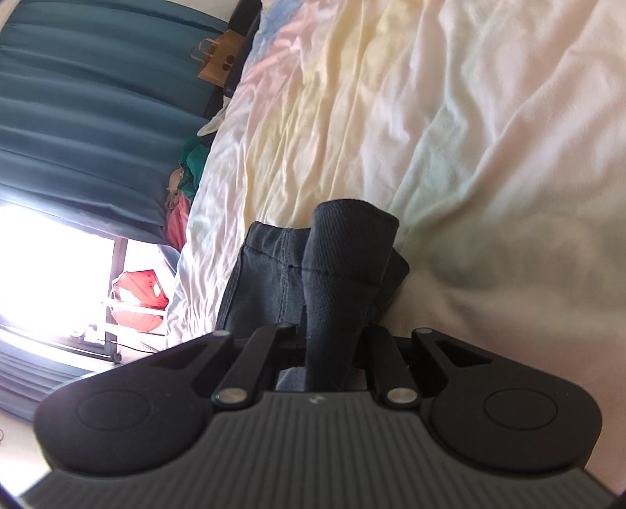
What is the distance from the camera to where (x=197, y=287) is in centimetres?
48.4

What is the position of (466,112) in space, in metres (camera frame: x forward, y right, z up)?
(0.130, 0.079, 0.069)

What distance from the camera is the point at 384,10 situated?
203 millimetres

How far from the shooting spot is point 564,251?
80 millimetres

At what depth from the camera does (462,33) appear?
0.13 meters

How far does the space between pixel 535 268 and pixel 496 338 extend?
0.03 metres

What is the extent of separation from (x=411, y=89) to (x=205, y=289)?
0.41 meters

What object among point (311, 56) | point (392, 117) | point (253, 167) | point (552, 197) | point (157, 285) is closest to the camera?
point (552, 197)

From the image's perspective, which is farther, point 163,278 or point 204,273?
point 163,278

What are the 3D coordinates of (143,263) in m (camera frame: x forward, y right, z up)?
(1.412, -0.976, -0.113)

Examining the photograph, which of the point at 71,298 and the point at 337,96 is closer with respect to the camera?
the point at 337,96

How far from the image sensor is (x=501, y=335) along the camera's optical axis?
0.10 m

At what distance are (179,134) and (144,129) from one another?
0.701 ft

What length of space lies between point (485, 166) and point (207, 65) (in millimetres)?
1599

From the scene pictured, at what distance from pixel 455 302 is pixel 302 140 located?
244 mm

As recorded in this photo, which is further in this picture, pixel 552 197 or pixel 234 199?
pixel 234 199

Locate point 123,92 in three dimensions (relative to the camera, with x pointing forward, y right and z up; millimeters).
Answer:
(1201, -1099, 845)

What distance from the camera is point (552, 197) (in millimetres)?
88

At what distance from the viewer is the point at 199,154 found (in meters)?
1.10

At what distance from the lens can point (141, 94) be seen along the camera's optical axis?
1.26m

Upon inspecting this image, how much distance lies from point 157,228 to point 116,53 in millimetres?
1137

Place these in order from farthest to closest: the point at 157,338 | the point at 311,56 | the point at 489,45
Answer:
the point at 157,338
the point at 311,56
the point at 489,45

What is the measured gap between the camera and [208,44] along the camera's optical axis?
1.40 m
